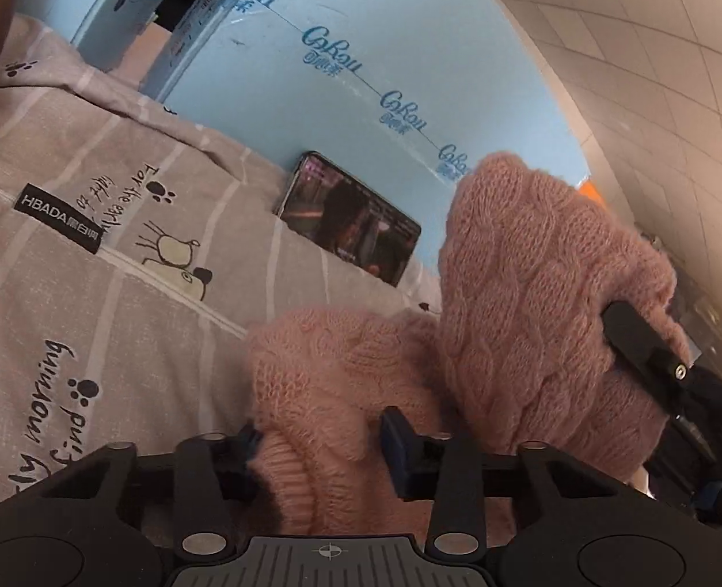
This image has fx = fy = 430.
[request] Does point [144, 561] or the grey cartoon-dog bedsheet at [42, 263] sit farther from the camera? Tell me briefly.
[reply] The grey cartoon-dog bedsheet at [42, 263] is the farther one.
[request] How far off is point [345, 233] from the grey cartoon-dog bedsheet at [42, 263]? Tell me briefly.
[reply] The distance is about 268 mm.
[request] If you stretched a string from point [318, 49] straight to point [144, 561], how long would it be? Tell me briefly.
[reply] About 315 mm, straight-line.
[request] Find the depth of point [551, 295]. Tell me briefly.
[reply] 137 mm from the camera.
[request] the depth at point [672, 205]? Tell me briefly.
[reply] Estimated at 3854 mm.
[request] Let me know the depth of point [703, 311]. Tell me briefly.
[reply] Somewhere near 4600 mm.
